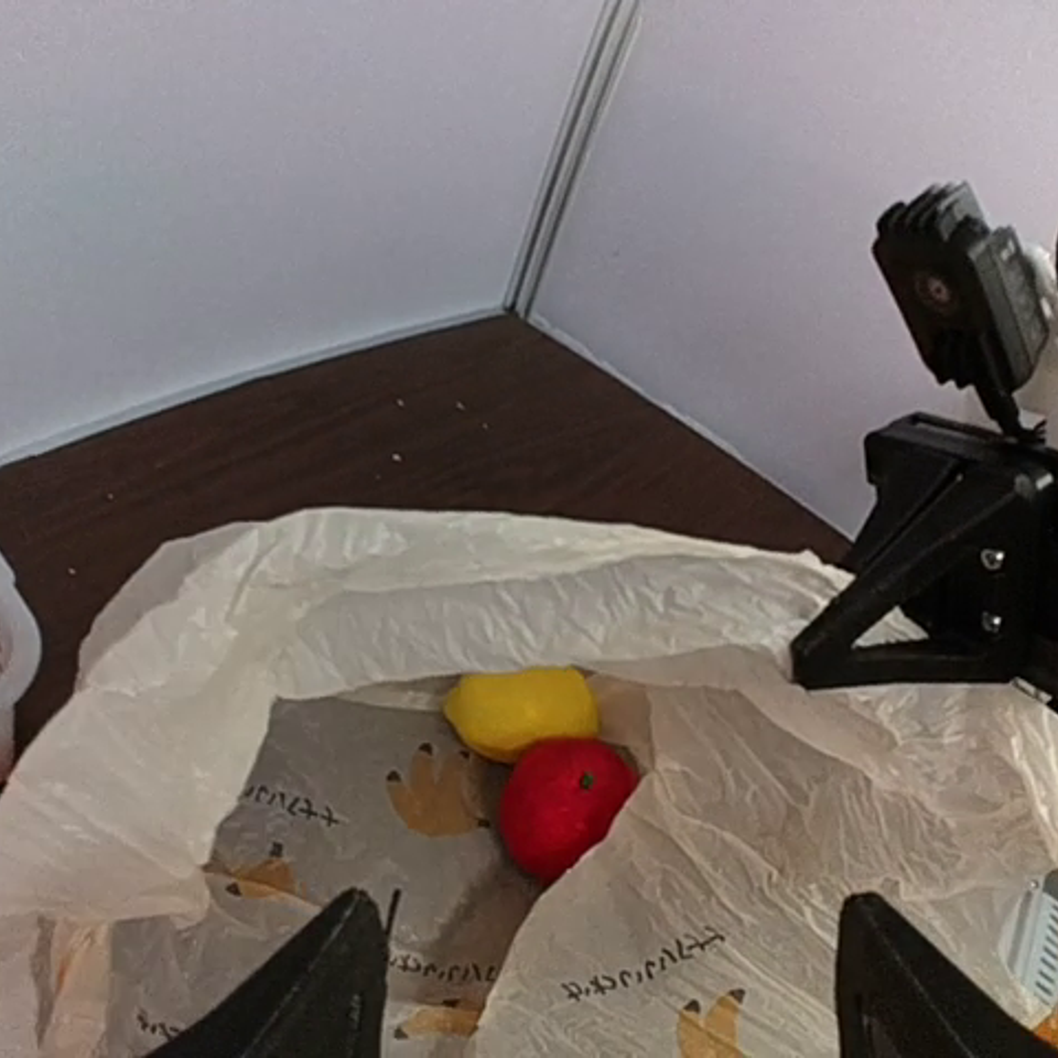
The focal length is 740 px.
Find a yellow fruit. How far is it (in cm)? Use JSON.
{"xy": [519, 710], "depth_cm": 39.6}
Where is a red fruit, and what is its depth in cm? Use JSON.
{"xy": [569, 799], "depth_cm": 35.7}
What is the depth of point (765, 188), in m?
0.717
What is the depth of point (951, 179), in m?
0.606
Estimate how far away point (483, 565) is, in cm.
16.9
